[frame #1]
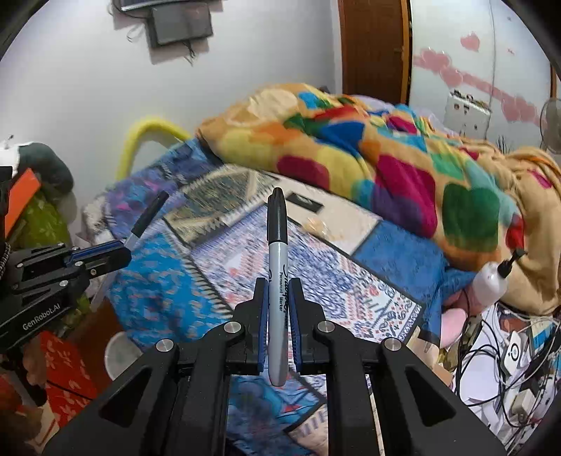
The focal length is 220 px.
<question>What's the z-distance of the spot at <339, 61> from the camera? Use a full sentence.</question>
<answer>Looking through the camera, the spot at <339, 61> is about 1.998 m away.</answer>
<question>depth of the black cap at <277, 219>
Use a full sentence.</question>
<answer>In camera coordinates, the black cap at <277, 219> has a depth of 0.142 m.</answer>
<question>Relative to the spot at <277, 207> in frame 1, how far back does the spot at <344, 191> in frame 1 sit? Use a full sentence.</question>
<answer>Taking the spot at <277, 207> in frame 1 as the reference, the spot at <344, 191> in frame 1 is farther away by 0.287 m.</answer>
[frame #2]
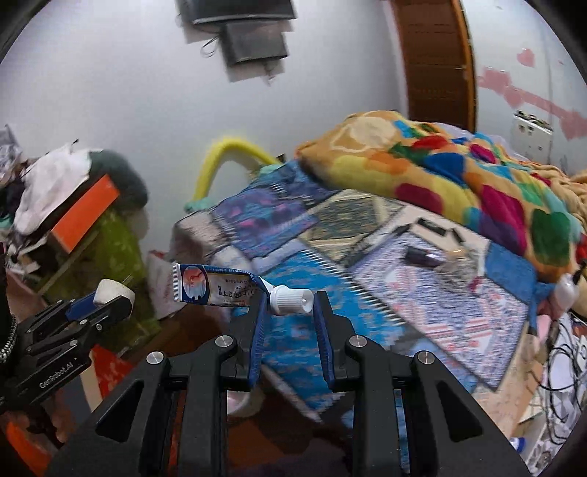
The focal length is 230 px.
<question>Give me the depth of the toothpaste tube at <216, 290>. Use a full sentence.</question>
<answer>From where the picture was taken, the toothpaste tube at <216, 290> is about 0.136 m away.</answer>
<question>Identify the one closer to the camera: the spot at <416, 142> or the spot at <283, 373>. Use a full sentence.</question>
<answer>In the depth comparison of the spot at <416, 142> and the spot at <283, 373>, the closer one is the spot at <283, 373>.</answer>
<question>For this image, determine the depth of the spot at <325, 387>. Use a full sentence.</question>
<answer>The distance between the lens and the spot at <325, 387> is 0.302 m.</answer>
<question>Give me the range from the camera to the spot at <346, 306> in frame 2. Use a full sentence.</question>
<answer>The camera is separated from the spot at <346, 306> in frame 2 by 0.327 m.</answer>
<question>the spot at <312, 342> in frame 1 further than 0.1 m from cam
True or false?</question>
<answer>False.</answer>
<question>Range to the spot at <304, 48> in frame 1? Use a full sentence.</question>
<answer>Looking through the camera, the spot at <304, 48> in frame 1 is about 1.583 m away.</answer>
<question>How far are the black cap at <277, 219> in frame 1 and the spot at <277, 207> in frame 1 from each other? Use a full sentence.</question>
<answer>A string stretched from the black cap at <277, 219> in frame 1 to the spot at <277, 207> in frame 1 would measure 0.010 m.</answer>
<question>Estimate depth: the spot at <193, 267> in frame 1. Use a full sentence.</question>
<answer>The picture puts the spot at <193, 267> in frame 1 at a depth of 0.320 m.</answer>
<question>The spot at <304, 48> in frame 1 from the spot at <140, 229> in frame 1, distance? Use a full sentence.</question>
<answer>The spot at <304, 48> in frame 1 and the spot at <140, 229> in frame 1 are 2.381 m apart.</answer>
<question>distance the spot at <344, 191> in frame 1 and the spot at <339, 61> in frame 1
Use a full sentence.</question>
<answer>The distance from the spot at <344, 191> in frame 1 to the spot at <339, 61> in frame 1 is 2.669 m.</answer>
